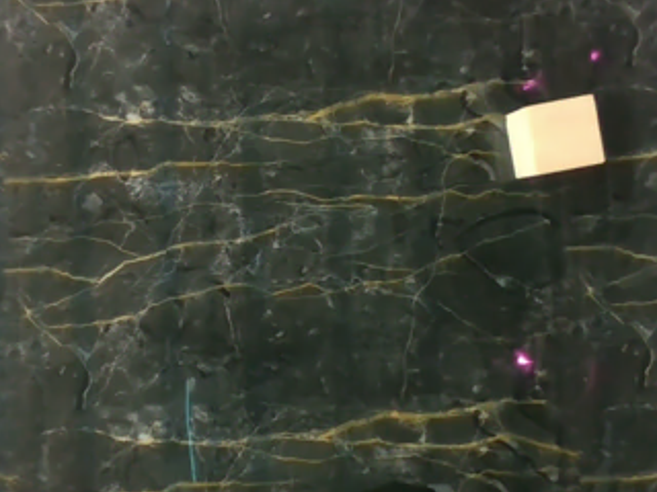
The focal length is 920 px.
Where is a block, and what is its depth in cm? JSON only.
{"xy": [553, 130], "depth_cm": 40.0}
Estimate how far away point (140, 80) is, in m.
0.425
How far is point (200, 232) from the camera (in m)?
0.425
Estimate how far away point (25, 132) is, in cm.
42.4
